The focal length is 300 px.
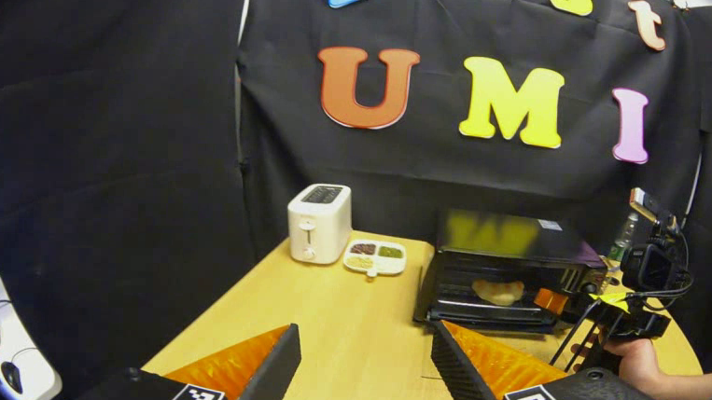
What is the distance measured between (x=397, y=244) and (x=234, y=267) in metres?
0.60

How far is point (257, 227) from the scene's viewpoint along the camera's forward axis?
107.3 centimetres

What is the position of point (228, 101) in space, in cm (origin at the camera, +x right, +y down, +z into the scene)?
(-40.4, -35.0, 82.8)

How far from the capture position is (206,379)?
82mm

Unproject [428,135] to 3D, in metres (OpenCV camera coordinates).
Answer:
(0.231, -0.235, 0.913)

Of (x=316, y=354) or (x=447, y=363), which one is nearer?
(x=447, y=363)

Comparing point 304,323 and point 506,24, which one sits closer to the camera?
point 304,323

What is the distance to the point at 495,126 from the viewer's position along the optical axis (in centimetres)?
87.0

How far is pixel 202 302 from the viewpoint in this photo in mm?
864

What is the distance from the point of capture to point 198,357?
378mm

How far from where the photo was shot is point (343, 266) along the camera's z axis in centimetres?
72.5

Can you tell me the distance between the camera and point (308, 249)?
70.5cm

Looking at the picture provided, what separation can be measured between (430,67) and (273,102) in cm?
52.4

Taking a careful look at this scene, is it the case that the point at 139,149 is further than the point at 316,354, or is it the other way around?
the point at 139,149

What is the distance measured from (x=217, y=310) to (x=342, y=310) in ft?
0.83

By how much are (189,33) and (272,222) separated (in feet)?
2.58

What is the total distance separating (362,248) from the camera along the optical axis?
0.80 meters
